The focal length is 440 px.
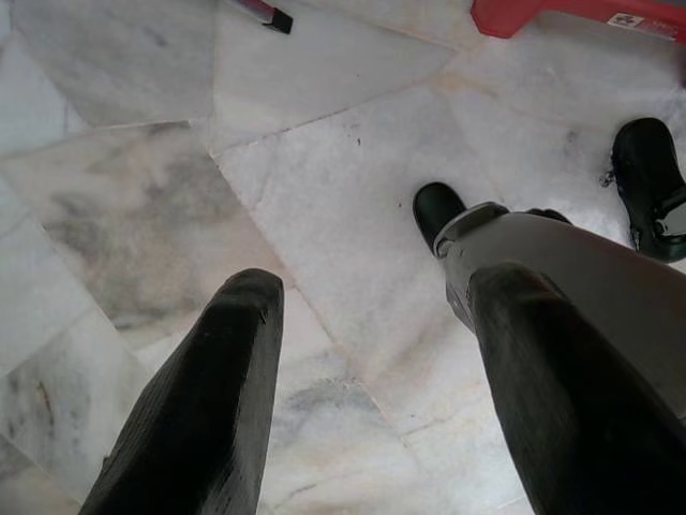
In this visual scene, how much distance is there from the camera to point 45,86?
62.1cm

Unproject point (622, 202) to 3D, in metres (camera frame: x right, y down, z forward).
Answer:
(0.372, -0.078, 0.601)

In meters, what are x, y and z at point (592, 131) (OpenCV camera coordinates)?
(0.321, -0.171, 0.584)

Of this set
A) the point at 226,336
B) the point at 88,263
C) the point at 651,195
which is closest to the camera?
the point at 226,336

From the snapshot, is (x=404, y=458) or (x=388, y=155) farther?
(x=404, y=458)

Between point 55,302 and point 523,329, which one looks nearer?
point 523,329

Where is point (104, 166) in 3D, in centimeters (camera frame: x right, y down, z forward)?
(-36.9, -13.6, 63.6)

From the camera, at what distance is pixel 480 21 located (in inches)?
21.63

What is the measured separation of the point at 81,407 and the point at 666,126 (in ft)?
3.233

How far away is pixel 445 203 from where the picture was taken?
586 millimetres

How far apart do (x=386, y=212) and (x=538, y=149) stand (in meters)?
0.223

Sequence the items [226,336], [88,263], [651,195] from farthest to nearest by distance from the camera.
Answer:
[88,263] > [651,195] > [226,336]

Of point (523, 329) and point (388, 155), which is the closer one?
point (523, 329)

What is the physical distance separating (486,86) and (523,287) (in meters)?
0.565

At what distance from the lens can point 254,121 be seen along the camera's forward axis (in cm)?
60.4

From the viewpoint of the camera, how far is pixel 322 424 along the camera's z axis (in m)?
0.696

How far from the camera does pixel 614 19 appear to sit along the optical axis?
1.472 ft

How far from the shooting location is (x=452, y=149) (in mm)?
598

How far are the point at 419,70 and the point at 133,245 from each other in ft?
1.609

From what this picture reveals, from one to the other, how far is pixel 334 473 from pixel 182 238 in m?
0.451

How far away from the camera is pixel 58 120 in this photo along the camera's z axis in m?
0.628

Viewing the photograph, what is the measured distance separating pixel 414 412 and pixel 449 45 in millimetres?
533

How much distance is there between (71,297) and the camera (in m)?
0.687
